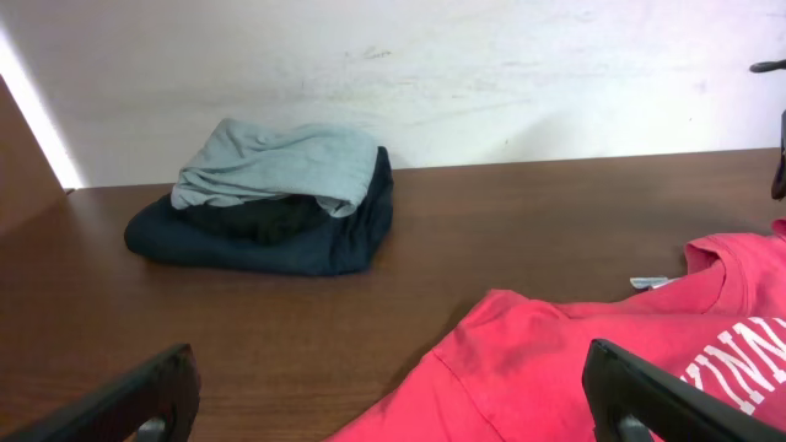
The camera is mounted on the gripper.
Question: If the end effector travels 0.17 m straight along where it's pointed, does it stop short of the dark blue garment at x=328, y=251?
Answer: Yep

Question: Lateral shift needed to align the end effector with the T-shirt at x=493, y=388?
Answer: Just about 0.067 m to the right.

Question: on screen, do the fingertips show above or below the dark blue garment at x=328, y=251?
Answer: The fingertips appear below the dark blue garment at x=328, y=251 in the camera image.

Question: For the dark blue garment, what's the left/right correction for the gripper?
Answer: Just about 0.064 m to the left.

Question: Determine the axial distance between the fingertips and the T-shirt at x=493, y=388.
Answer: Close to 0.118 m.

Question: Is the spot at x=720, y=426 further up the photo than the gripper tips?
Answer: Nope.

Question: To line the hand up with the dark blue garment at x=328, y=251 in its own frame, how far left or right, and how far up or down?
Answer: Shift 0.064 m to the left and 0.128 m down.

